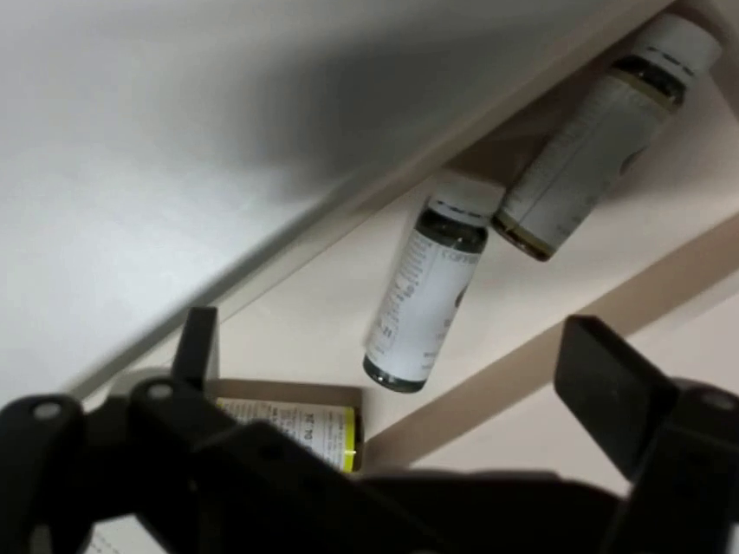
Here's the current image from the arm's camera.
- width check, the end bottle @ x=591, y=154 vs 4 cm: is it wider
Yes or no?
- No.
- Next, the distance between the yellow-banded bottle @ x=314, y=432 and the end bottle @ x=591, y=154. (Unit: centimetres)
- Roughly 13.5 cm.
